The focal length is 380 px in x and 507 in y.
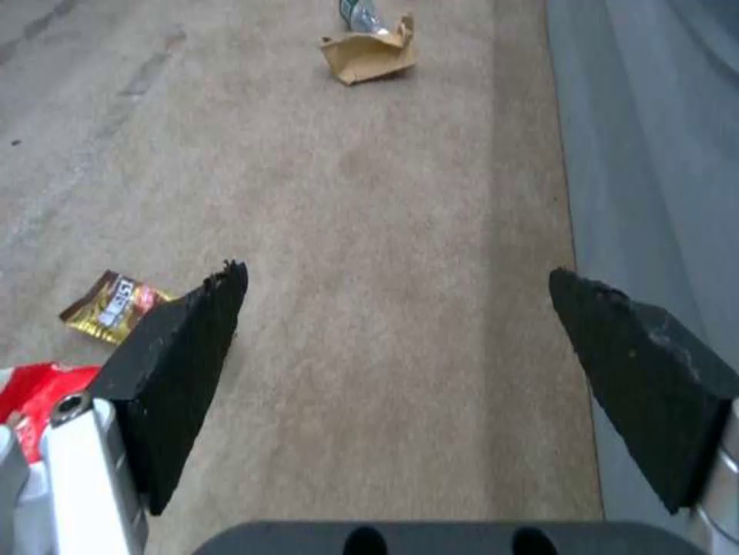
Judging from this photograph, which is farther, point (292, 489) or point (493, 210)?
point (493, 210)

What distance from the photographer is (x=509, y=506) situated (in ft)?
1.16

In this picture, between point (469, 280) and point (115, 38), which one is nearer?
point (469, 280)

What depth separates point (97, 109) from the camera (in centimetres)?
65.8

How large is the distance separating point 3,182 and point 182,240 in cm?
31.0

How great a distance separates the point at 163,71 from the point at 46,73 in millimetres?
219

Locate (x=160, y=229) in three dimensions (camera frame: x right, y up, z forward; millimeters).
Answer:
(-293, 52, 521)

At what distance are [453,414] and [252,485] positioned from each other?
208mm

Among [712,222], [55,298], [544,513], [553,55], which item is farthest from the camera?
[553,55]

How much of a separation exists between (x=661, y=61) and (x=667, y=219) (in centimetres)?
11.1

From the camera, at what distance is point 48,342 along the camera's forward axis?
429mm

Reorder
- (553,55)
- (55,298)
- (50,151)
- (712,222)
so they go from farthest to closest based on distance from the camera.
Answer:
(553,55) > (50,151) > (55,298) > (712,222)

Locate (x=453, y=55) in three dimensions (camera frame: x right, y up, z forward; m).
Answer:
(0.172, 0.347, 0.771)

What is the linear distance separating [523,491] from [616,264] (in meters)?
0.19

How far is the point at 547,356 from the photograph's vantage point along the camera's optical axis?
432 millimetres

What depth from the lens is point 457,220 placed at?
537mm

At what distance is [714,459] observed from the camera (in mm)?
73

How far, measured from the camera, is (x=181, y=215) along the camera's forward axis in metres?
0.54

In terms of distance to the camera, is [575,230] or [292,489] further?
[575,230]

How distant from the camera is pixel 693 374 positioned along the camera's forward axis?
0.07 metres

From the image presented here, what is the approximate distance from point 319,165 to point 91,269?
1.075 ft

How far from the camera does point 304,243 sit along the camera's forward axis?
20.09 inches

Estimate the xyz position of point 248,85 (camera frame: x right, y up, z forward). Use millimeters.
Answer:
(-231, 275, 705)
